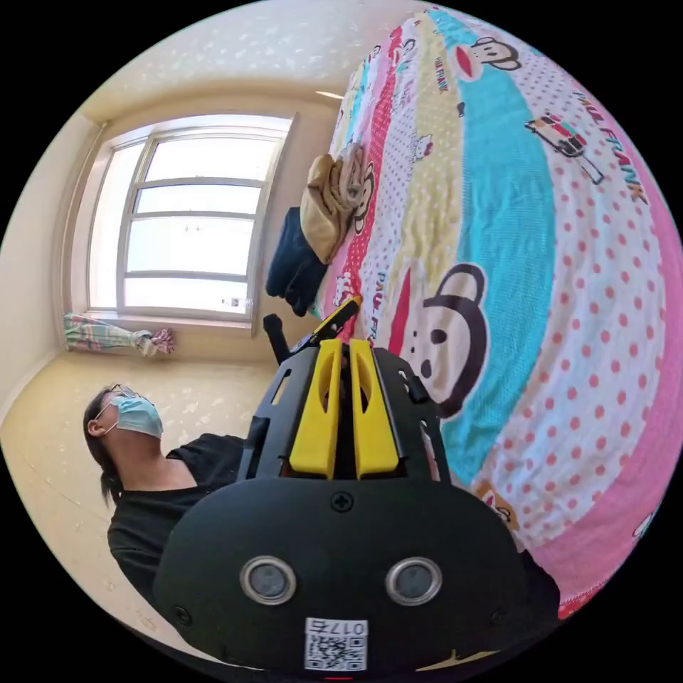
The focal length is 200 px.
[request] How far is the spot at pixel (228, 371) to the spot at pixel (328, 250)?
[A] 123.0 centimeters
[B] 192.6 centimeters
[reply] [A]
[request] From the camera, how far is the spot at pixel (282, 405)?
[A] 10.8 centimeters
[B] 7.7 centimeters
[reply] [B]
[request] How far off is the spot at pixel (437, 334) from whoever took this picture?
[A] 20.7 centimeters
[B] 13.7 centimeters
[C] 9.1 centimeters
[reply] [A]
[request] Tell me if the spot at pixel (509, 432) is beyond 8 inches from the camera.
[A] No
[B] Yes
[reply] [A]
